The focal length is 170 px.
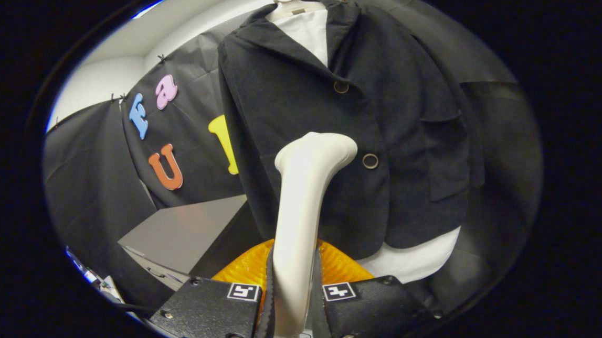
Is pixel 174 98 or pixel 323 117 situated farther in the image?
pixel 174 98

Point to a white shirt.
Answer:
(309, 28)

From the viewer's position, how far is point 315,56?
0.200 meters

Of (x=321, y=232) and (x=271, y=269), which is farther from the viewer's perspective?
(x=321, y=232)

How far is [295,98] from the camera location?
9.77 inches

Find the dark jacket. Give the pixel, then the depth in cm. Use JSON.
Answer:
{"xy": [321, 113], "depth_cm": 24.6}

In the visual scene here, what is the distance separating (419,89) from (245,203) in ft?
1.539

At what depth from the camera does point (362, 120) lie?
231 mm

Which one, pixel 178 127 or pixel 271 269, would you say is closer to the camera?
pixel 271 269

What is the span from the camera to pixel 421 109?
0.196 m

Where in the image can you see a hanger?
(287, 4)

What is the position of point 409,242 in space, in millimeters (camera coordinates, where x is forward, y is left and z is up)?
(236, -203, -155)

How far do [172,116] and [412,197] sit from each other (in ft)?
3.606

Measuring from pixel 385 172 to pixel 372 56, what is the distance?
0.221 m

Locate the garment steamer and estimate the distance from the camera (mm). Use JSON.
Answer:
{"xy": [301, 212], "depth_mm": 125}

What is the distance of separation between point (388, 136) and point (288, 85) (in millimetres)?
181

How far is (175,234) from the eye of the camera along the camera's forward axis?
305mm

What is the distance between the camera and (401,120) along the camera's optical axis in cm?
21.3

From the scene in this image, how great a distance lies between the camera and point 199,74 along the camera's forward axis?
0.604 metres

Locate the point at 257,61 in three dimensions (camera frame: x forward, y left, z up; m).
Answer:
(0.237, 0.075, 0.223)

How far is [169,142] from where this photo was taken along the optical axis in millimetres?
770
